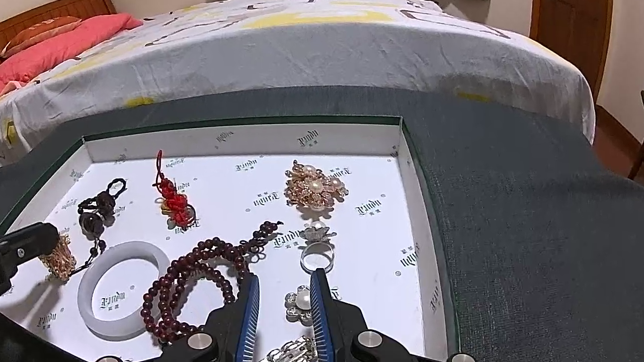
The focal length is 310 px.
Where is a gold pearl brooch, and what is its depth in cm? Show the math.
Pixel: (314, 186)
Edges: (287, 179), (343, 201)
Size in the image = √((343 − 287)² + (201 − 179)²) = 60 px
Physical size ≈ 4.1 cm
Distance from the camera = focal length × physical size ÷ size in the image = 310 × 4.1 ÷ 60 = 21.2 cm
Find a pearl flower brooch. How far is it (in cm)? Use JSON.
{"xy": [299, 301], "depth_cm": 15.2}
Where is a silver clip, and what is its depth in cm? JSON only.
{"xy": [283, 360], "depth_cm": 13.1}
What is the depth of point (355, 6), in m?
0.620
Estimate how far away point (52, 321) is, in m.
0.151
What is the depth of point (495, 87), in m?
0.366
